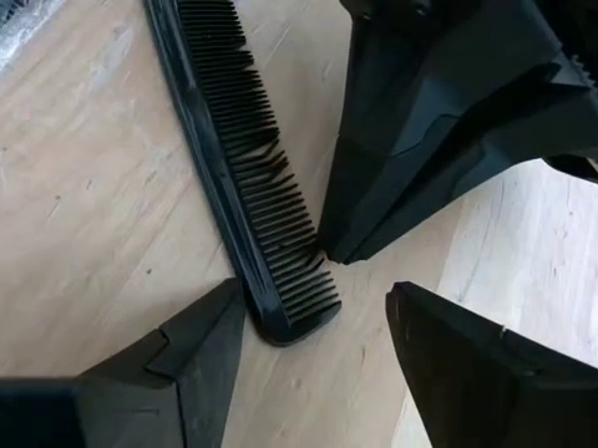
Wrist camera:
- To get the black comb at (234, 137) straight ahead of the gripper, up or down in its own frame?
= up
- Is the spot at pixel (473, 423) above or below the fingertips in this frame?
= below
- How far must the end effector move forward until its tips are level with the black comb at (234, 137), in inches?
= 0.7
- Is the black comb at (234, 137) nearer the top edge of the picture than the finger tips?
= yes
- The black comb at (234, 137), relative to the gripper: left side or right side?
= left
